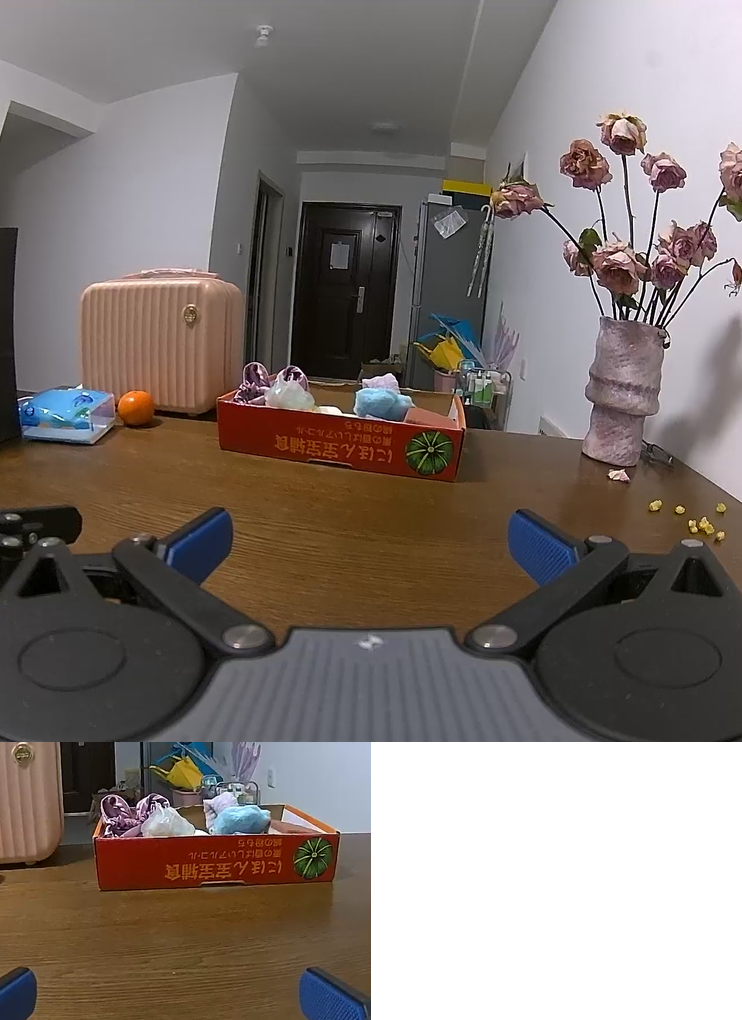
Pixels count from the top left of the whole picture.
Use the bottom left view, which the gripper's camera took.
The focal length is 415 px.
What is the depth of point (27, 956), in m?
0.38
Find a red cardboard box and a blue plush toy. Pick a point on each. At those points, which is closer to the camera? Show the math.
Red cardboard box: pixel (216, 863), depth ≈ 53.6 cm
Blue plush toy: pixel (241, 818), depth ≈ 59.9 cm
Depths: 53.6 < 59.9
Closer to the camera: red cardboard box
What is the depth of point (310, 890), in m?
0.53
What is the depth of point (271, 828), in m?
0.61
